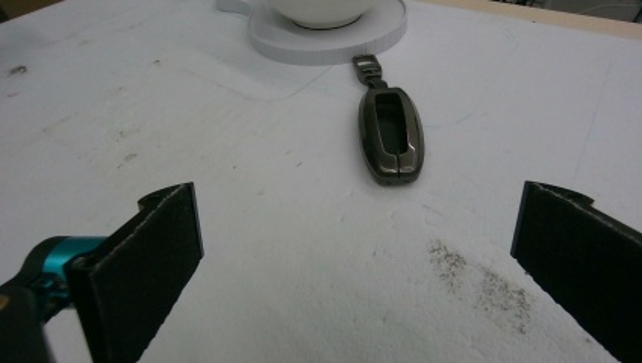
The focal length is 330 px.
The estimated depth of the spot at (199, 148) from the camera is 237 millimeters.
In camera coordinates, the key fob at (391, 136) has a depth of 208 millimeters.
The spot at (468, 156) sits 211 millimeters from the camera.
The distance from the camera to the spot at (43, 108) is 292 millimeters.
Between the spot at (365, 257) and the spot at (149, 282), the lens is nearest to the spot at (149, 282).
